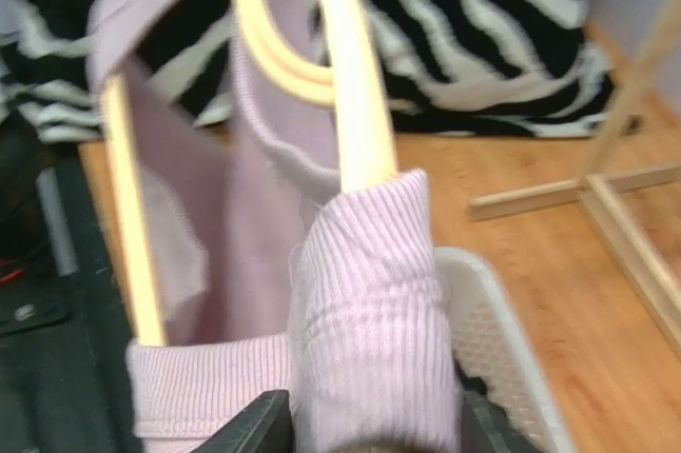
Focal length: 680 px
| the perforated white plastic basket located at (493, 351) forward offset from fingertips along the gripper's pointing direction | 25.3 cm |
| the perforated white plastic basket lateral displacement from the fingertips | right 9.5 cm |
